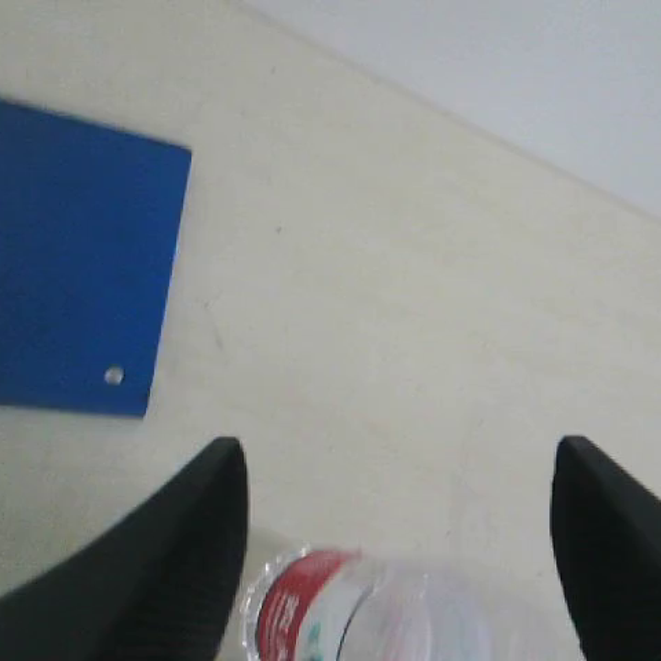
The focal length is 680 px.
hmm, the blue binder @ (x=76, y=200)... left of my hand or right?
Left.
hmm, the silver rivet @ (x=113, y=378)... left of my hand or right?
Left.
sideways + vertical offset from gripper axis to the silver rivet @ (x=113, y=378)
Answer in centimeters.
Left: 13.8 centimeters; down: 7.5 centimeters.
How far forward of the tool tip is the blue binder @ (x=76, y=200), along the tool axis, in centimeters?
Approx. 24.7 centimeters.
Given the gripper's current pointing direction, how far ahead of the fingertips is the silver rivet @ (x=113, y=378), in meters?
Approx. 0.192 meters.
